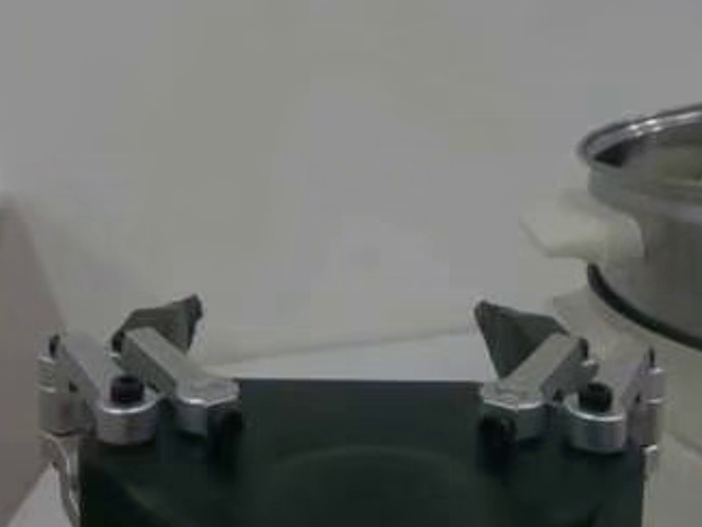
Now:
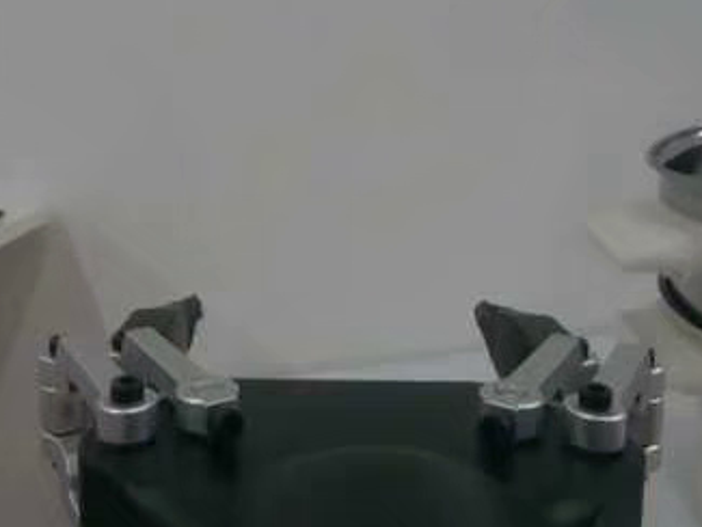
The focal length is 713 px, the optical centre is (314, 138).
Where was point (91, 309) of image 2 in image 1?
[45, 291]
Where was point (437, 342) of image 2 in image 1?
[389, 326]
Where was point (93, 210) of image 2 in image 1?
[48, 195]
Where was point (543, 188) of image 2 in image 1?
[493, 178]
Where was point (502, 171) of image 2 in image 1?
[453, 160]
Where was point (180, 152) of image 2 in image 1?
[136, 138]
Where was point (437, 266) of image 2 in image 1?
[389, 253]
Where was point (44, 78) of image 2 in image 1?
out of view
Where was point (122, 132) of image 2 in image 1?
[77, 117]
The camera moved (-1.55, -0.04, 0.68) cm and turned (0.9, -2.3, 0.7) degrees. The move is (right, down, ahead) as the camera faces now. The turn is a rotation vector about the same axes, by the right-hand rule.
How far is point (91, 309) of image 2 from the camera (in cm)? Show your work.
Match in image 1: (45, 291)
Lens distortion: small
Corrected for the turn = (45, 291) rotated by (-0.9, 2.3, -0.7) degrees = (78, 304)
Disparity in x = 78 - 91 = -13 px
Pixels from centre = 78 - 314 = -236 px
Depth = (focal length · move right - pixels from centre · move ahead) / disparity = (713 · (-1.55) - (-236) · 0.68) / (-13) = (-1105.15 - (-160.48)) / (-13) = -944.67 / (-13) = 72.7 cm
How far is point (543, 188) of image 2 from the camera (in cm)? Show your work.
Match in image 1: (493, 178)
Lens distortion: small
Corrected for the turn = (493, 178) rotated by (-0.9, 2.3, -0.7) degrees = (524, 187)
Disparity in x = 524 - 543 = -19 px
Pixels from centre = 524 - 314 = 210 px
Depth = (focal length · move right - pixels from centre · move ahead) / disparity = (713 · (-1.55) - 210 · 0.68) / (-19) = (-1105.15 - 142.8) / (-19) = -1247.95 / (-19) = 65.7 cm
